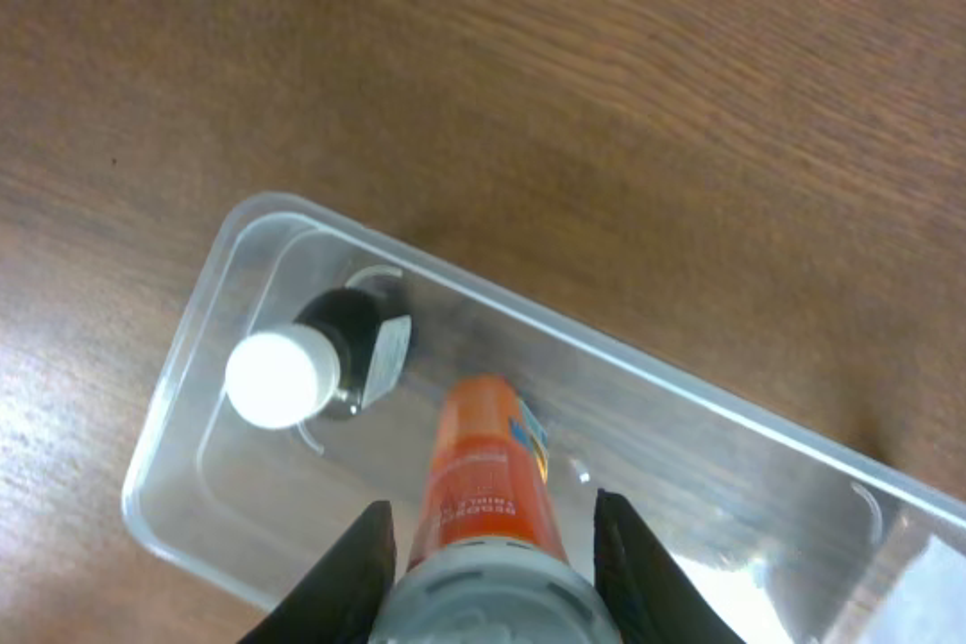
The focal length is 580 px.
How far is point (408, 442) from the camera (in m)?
0.29
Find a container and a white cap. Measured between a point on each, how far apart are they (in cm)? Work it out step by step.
Container: at (795, 528), depth ~ 27.8 cm
White cap: at (283, 367), depth ~ 17.1 cm
Difference in the image plane ~ 22.9 cm
Depth difference = 27.8 - 17.1 = 10.7 cm
Distance = sqrt(difference in the image plane**2 + depth difference**2) = sqrt(22.9**2 + 10.7**2) = 25.3 cm
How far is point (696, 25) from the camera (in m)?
0.26
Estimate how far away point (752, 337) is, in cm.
27.1
